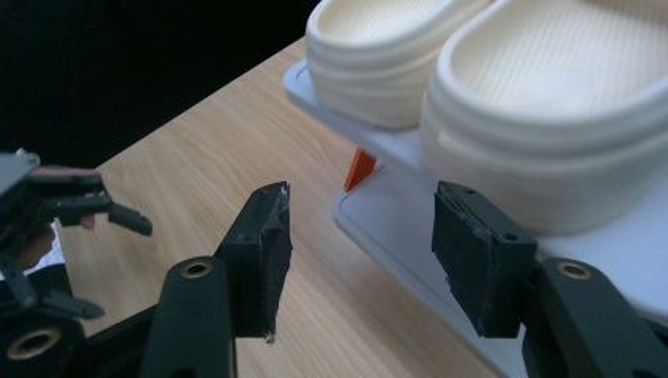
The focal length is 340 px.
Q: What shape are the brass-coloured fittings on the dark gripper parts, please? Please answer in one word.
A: Round
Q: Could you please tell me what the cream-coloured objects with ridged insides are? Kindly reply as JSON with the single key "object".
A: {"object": "clogs"}
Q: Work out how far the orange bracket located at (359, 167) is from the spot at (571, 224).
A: I'd say 23.5 cm.
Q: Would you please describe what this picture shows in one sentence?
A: A pair of cream clogs rests on a pale two-level rack on a wooden surface, with the dark jaws of a gripper in front and another dark mechanical device at the left.
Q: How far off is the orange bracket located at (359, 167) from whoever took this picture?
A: 36.1 cm or so.
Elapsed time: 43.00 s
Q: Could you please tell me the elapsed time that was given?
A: The elapsed time given is 43.00 s.
